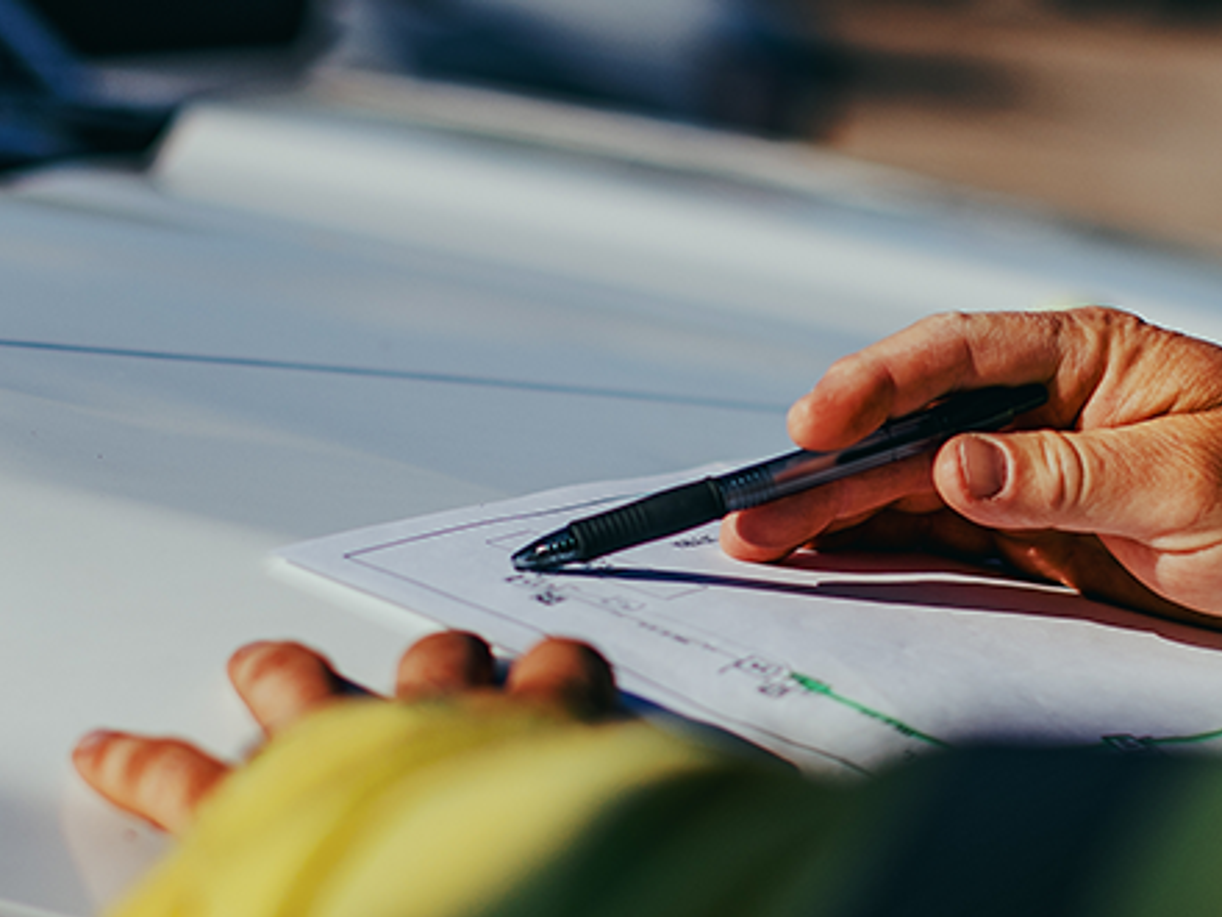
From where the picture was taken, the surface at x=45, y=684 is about 0.511 metres away.
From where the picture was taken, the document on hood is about 0.565 metres away.
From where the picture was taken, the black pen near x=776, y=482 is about 0.603 metres away.
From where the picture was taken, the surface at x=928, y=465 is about 0.629 metres away.
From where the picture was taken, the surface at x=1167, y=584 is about 0.639 metres away.
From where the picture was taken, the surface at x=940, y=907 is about 0.353 metres away.
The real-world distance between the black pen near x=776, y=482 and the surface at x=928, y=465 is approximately 0.046 metres.
